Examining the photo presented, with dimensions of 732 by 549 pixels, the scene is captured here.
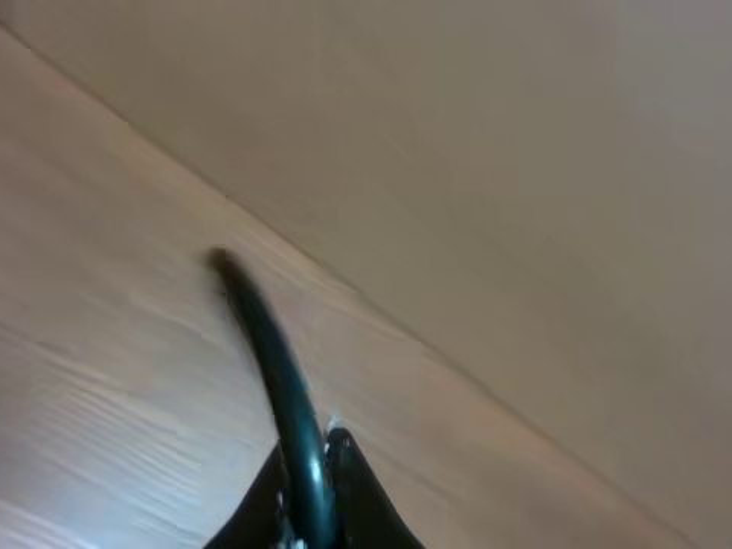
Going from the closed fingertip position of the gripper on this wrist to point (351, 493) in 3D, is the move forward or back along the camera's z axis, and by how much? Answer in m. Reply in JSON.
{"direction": "back", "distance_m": 0.027}

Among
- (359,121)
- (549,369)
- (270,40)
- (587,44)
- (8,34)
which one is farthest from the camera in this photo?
(549,369)

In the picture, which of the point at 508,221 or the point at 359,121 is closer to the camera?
the point at 359,121

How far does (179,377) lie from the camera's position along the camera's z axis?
1.594 feet

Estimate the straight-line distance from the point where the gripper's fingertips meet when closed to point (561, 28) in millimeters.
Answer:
367

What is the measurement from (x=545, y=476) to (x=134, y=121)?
74.0 cm

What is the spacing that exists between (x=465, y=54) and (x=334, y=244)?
0.28 meters

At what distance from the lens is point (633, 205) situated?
17.70 inches

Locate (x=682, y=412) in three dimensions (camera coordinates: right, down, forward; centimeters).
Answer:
(39.3, 17.2, 64.7)

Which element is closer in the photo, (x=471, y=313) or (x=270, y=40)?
(x=270, y=40)

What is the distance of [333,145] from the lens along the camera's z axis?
1.632 feet

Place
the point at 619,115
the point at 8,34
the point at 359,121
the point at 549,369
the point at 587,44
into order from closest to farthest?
the point at 587,44 < the point at 619,115 < the point at 359,121 < the point at 8,34 < the point at 549,369

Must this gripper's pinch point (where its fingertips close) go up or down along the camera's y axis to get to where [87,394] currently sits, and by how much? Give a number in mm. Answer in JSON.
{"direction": "down", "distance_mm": 76}

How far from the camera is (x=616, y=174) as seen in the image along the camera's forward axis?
432 mm

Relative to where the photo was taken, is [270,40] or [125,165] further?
[125,165]

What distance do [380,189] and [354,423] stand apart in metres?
0.28

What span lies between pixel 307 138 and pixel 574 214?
10.47 inches

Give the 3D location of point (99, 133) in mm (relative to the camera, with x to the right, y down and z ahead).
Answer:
(-297, -157, 527)

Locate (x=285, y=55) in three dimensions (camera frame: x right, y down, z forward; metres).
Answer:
(-0.072, -0.196, 0.439)

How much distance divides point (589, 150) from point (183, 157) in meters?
0.43

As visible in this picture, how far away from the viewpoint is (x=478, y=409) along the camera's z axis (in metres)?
0.72

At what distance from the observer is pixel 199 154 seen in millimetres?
562

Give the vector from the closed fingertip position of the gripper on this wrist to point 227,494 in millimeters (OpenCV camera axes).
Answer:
(-126, 182, 378)

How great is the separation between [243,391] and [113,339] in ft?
0.47

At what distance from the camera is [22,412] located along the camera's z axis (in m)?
0.40

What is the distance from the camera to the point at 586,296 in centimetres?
54.9

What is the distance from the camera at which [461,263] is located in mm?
568
